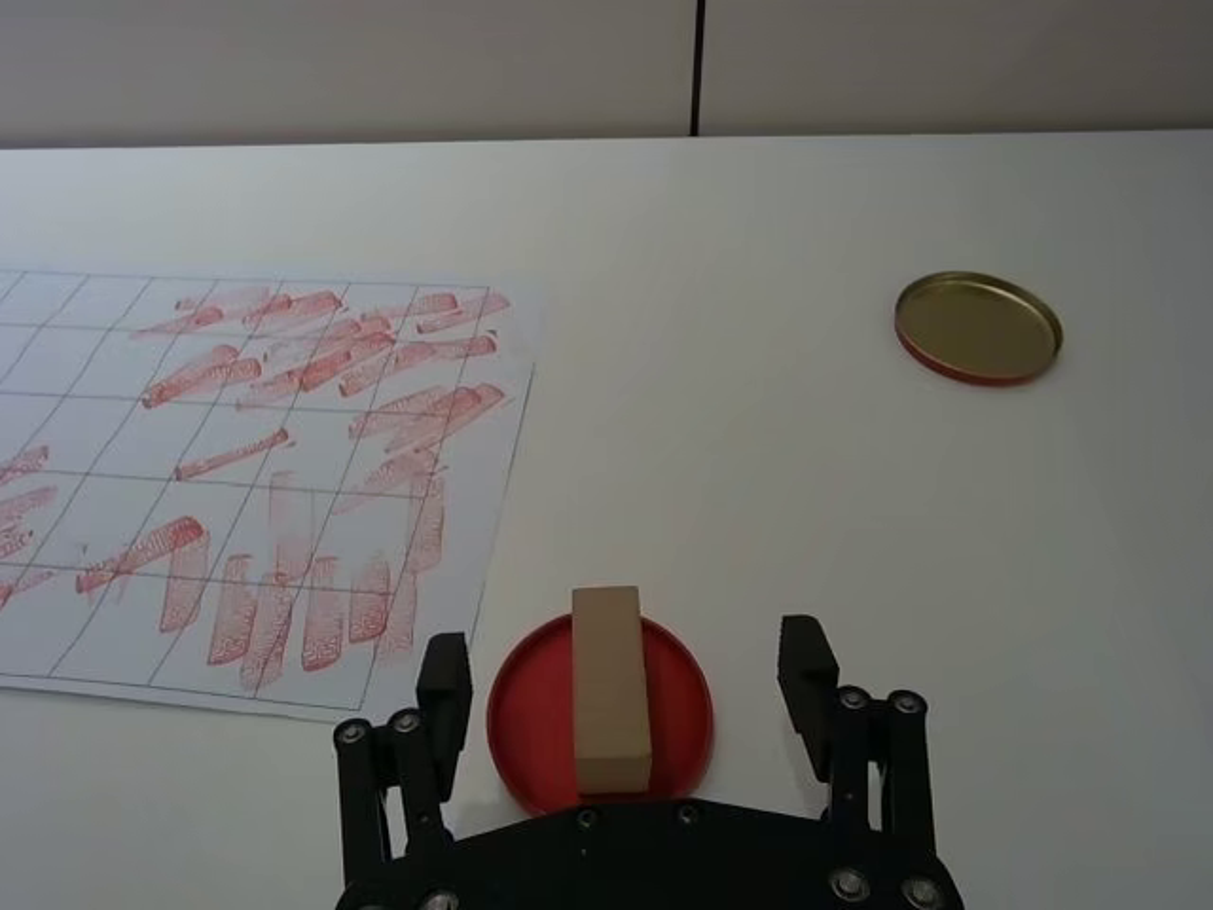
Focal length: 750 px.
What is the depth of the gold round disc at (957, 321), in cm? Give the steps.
Real size ≈ 7.1 cm
Edge pixels: (899, 300), (1057, 359)
Apparent size = √((1057 - 899)² + (359 - 300)²) = 169 px
Depth = focal length · real size / apparent size = 750 · 7.1 / 169 = 31.5 cm
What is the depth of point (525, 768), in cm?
20.8
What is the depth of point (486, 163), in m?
0.414
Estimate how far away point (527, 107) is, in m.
0.422
